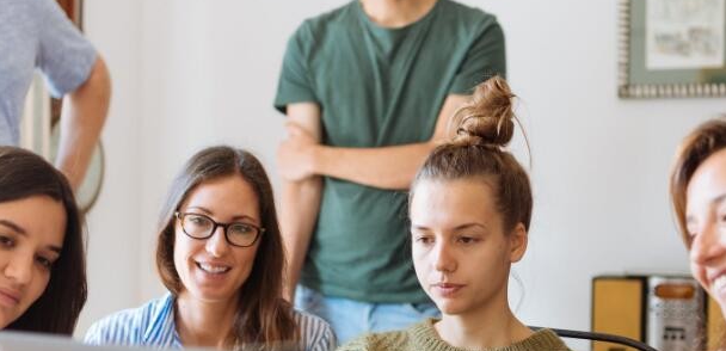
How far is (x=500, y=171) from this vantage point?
163 cm

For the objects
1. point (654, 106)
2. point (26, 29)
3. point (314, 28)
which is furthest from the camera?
point (654, 106)

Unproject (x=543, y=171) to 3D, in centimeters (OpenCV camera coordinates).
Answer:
(57, -1, 337)

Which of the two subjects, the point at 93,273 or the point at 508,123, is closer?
the point at 508,123

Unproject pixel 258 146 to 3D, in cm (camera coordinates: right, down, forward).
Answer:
(-35, -10, 361)

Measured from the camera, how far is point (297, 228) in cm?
241

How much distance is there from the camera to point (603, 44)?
3.34 m

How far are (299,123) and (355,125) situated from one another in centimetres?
14

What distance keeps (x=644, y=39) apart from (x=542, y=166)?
1.61ft

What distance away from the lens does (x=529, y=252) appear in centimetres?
335

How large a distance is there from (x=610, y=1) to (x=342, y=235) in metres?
1.43

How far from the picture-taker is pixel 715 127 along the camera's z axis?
1.37m

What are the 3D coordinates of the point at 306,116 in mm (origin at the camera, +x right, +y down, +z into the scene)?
(-129, -135, 2430)

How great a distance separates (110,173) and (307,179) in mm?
1333

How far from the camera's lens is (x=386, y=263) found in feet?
7.53

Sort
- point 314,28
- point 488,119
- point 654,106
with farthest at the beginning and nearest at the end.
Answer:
1. point 654,106
2. point 314,28
3. point 488,119

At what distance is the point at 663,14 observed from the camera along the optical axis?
3.30m

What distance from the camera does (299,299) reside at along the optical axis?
2.45 meters

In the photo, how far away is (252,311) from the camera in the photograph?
6.20ft

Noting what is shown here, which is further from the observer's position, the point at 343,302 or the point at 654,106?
the point at 654,106

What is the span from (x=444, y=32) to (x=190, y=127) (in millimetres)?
1557

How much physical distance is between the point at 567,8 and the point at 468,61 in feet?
3.84

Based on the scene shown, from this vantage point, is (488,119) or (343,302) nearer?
(488,119)
